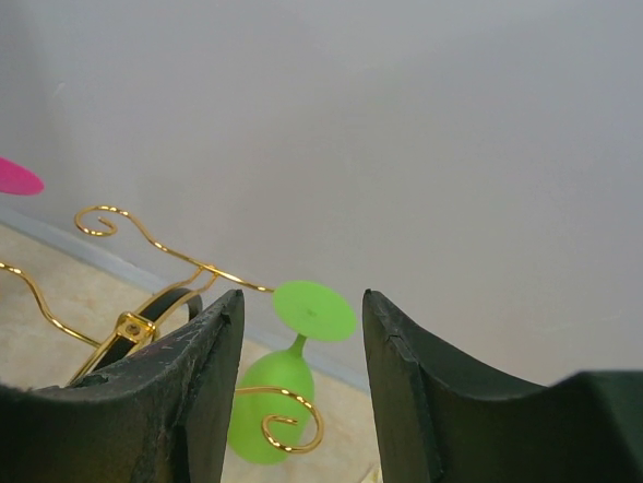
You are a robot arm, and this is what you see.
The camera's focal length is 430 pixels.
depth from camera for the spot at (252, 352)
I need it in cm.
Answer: about 63.0 cm
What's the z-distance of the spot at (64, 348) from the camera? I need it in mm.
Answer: about 537 mm
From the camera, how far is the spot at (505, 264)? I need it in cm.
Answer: about 51.7 cm
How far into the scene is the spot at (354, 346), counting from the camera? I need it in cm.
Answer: about 63.4 cm
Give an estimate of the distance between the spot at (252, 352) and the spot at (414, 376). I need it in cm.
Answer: about 57.9 cm
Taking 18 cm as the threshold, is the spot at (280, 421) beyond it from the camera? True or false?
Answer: true
